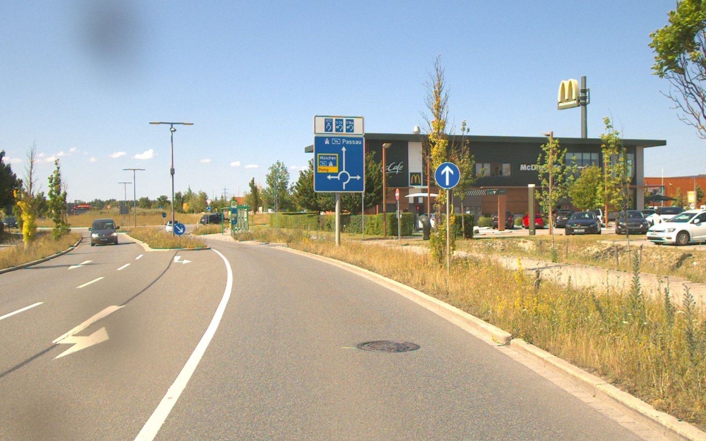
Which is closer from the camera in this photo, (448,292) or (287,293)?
(448,292)

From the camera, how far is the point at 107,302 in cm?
1282

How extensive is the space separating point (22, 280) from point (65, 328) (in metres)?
10.9

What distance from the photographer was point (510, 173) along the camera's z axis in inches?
3031

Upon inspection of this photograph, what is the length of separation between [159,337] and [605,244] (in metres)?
27.2

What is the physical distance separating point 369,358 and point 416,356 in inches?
22.7

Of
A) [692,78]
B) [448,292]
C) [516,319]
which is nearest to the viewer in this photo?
[692,78]

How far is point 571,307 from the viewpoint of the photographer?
870 cm

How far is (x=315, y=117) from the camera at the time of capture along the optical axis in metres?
32.3

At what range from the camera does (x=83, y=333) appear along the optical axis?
9.22m

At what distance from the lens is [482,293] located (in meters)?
11.8

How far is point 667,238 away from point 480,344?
963 inches

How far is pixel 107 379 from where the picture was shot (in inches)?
255

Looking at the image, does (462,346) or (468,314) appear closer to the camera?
(462,346)

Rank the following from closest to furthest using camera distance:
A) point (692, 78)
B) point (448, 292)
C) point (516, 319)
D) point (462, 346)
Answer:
point (692, 78) → point (462, 346) → point (516, 319) → point (448, 292)

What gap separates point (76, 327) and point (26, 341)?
0.89 m

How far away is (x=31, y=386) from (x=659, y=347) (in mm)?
5988

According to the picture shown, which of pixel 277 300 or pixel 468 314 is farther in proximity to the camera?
pixel 277 300

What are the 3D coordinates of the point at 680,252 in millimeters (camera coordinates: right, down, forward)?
(12851, 1212, 26365)

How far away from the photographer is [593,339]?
6.68 meters

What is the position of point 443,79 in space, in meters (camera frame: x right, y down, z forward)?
(2.28, -3.38, 16.94)

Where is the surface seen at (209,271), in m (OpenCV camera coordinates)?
(-4.27, 1.45, 20.08)

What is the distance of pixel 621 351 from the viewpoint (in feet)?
21.4
